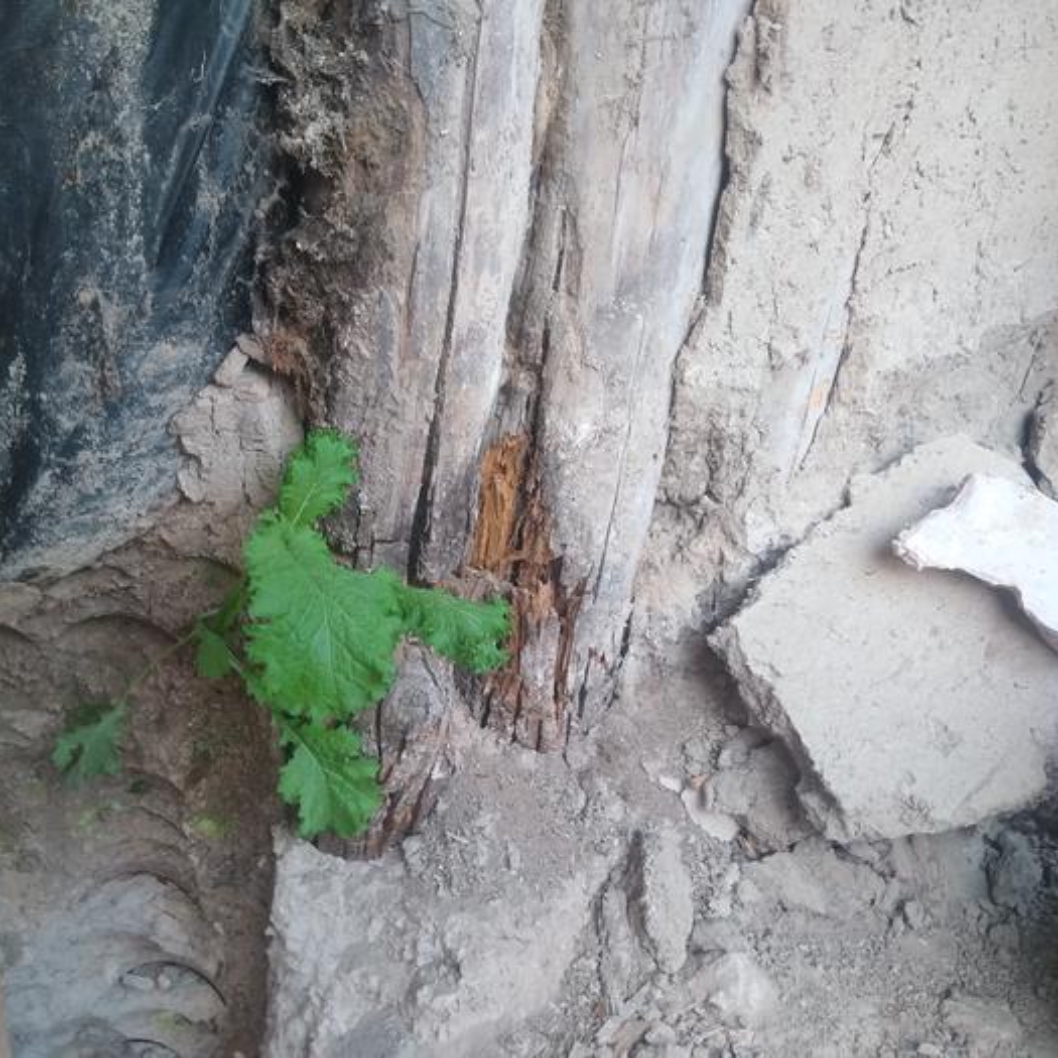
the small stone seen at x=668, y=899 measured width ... 2.7 cm
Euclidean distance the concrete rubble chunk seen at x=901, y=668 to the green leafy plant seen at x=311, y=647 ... 34.2 cm
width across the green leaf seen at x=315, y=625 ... 8.2 cm
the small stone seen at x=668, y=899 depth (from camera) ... 95.9 cm
